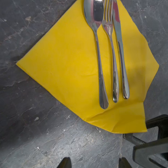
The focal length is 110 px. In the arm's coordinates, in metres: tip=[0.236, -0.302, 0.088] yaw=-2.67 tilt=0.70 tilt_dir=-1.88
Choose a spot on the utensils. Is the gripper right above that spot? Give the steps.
Utensils: at (114, 83)
Where the gripper would land: (64, 138)
Error right in the image ≈ 0.085 m
Error up in the image ≈ 0.077 m
Image right, in the arm's axes = (cos(yaw), sin(yaw)) = (cos(-2.67), sin(-2.67)) = (-0.891, -0.454)
Image up, in the arm's axes = (-sin(yaw), cos(yaw)) = (0.454, -0.891)
Move = error right × image right + error up × image up = 0.085 × (-0.891, -0.454) + 0.077 × (0.454, -0.891) = (-0.041, -0.107) m
New position = tip + move = (0.236, -0.302) + (-0.041, -0.107) = (0.195, -0.409) m
Length of the move = √((-0.041)² + (-0.107)²) = 0.115 m
Lined up (within 0.02 m)? 0.115 ≥ 0.02, so no
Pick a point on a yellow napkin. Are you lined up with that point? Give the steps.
Yellow napkin: at (66, 71)
Where the gripper would land: (64, 138)
Error right in the image ≈ 0.001 m
Error up in the image ≈ 0.088 m
Image right, in the arm's axes = (cos(yaw), sin(yaw)) = (cos(-2.67), sin(-2.67)) = (-0.891, -0.454)
Image up, in the arm's axes = (-sin(yaw), cos(yaw)) = (0.454, -0.891)
Move = error right × image right + error up × image up = 0.001 × (-0.891, -0.454) + 0.088 × (0.454, -0.891) = (0.039, -0.079) m
New position = tip + move = (0.236, -0.302) + (0.039, -0.079) = (0.275, -0.381) m
Length of the move = √(0.039² + (-0.079)²) = 0.088 m
Lined up (within 0.02 m)? 0.088 ≥ 0.02, so no
